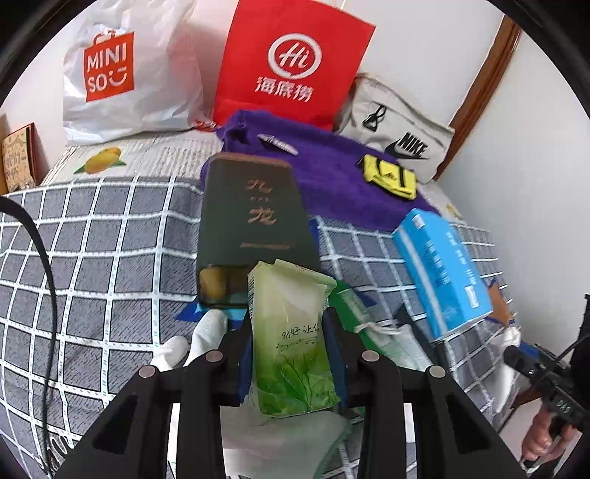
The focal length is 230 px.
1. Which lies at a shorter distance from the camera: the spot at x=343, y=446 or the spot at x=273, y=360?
spot at x=273, y=360
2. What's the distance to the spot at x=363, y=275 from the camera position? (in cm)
23.0
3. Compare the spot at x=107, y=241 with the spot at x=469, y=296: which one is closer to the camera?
spot at x=107, y=241
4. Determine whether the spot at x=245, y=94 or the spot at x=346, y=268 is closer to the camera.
spot at x=346, y=268
